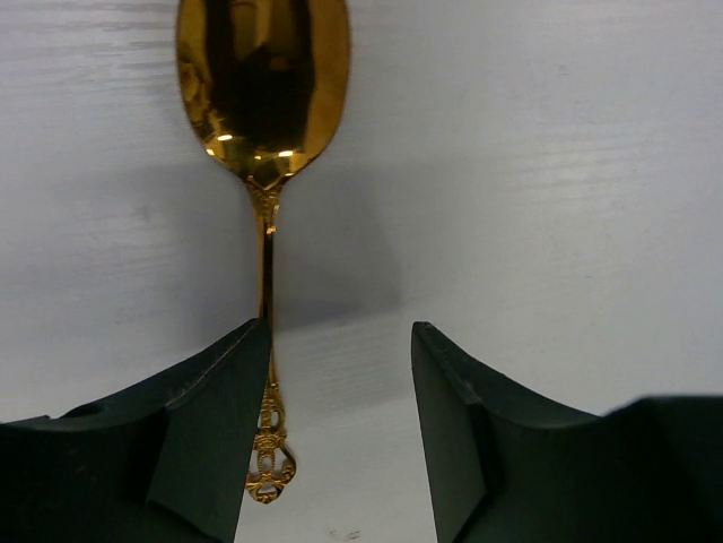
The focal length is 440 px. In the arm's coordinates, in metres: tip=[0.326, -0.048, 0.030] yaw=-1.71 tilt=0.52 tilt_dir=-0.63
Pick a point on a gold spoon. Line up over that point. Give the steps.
Gold spoon: pixel (262, 62)
Spot straight below the gripper: (333, 313)
Gap right in the picture ≈ -0.019 m
Gap up in the picture ≈ 0.080 m
Picture right, in the arm's axes = (cos(yaw), sin(yaw)) = (cos(-1.71), sin(-1.71)) = (-0.139, -0.990)
Picture up, in the arm's axes = (-sin(yaw), cos(yaw)) = (0.990, -0.139)
Move = gap right × picture right + gap up × picture up = -0.019 × (-0.139, -0.990) + 0.080 × (0.990, -0.139) = (0.082, 0.008) m
Goal = tip + move = (0.326, -0.048) + (0.082, 0.008) = (0.408, -0.040) m
Length of the move = √(0.082² + 0.008²) = 0.082 m
Lined up before the move (within 0.02 m)? 0.082 ≥ 0.02, so no
